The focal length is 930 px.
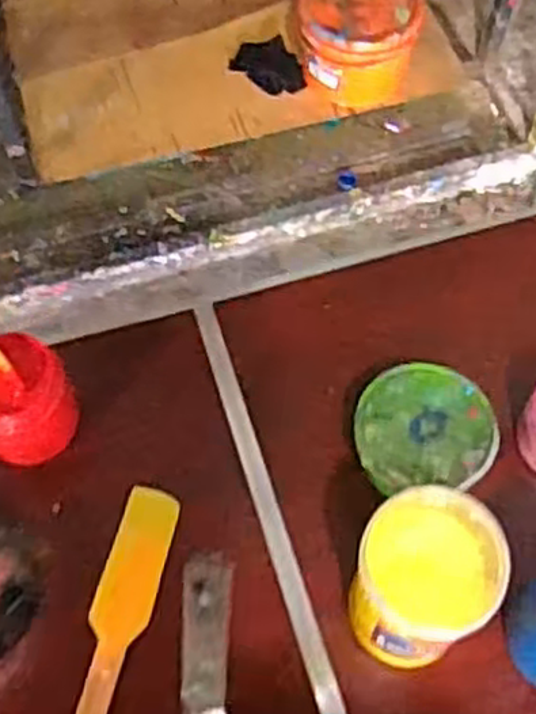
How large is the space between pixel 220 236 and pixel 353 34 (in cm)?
41.7

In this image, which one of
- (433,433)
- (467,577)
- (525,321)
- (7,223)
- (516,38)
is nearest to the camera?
(467,577)

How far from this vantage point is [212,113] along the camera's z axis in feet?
5.632

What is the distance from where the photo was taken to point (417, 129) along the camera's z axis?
170.7cm

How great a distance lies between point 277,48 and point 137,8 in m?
0.287

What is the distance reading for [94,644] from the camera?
748mm

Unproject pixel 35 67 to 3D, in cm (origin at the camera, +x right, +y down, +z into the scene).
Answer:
(-43.7, -54.6, 173.3)

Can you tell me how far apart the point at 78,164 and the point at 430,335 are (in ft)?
3.218

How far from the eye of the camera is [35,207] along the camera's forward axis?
5.348 ft

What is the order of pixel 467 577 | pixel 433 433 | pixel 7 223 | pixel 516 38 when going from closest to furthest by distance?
pixel 467 577 < pixel 433 433 < pixel 7 223 < pixel 516 38

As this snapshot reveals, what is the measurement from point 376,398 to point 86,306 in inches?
36.46

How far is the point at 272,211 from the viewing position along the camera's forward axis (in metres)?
1.616

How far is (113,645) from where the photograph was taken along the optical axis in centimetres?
74.9

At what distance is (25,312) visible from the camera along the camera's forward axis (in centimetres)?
156.6

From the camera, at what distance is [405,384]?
79.2cm

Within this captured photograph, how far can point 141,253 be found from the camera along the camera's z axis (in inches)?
62.59

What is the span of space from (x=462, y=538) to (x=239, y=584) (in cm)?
19.2

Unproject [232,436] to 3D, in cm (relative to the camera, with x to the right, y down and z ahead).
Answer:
(-3.1, 7.0, 83.3)

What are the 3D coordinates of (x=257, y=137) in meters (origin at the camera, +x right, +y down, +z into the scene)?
(-0.020, -0.405, 1.701)

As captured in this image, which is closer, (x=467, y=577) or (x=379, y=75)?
(x=467, y=577)

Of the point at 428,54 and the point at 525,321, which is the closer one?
the point at 525,321

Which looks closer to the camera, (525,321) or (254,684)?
(254,684)

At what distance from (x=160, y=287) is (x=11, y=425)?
0.914 meters
